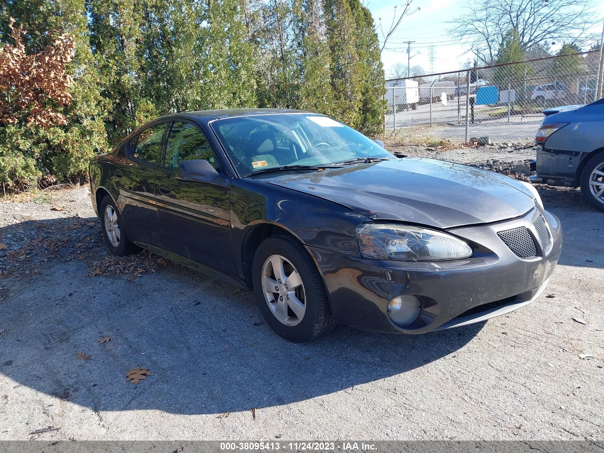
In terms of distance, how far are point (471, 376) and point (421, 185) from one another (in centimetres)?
131

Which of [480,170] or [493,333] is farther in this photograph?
[480,170]

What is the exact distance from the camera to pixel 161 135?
485 cm

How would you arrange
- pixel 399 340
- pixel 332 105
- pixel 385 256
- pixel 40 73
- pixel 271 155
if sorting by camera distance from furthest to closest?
pixel 332 105 > pixel 40 73 > pixel 271 155 > pixel 399 340 > pixel 385 256

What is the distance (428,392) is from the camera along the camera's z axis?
2859mm

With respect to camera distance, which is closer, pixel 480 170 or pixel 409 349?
pixel 409 349

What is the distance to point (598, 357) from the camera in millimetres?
3080

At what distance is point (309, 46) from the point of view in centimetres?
1247

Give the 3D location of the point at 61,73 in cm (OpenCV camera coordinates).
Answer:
(-373, -237, 765)

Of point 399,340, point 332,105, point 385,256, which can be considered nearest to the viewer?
point 385,256

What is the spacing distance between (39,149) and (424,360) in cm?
724

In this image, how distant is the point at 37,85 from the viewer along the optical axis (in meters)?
7.44

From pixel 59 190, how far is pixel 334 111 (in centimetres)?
754

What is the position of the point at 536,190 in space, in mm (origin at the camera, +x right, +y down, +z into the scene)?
(1885, -288, 3977)

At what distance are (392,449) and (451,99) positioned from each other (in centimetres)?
4300

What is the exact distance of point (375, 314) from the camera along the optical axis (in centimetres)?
296

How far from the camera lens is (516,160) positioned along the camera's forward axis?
34.2ft

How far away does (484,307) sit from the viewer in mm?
3092

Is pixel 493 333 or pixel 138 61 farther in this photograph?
pixel 138 61

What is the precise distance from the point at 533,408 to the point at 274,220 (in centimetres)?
190

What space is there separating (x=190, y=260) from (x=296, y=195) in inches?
58.4

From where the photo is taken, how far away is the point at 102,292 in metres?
4.80

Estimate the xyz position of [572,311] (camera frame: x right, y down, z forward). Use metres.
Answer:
(2.04, 0.64, 3.73)
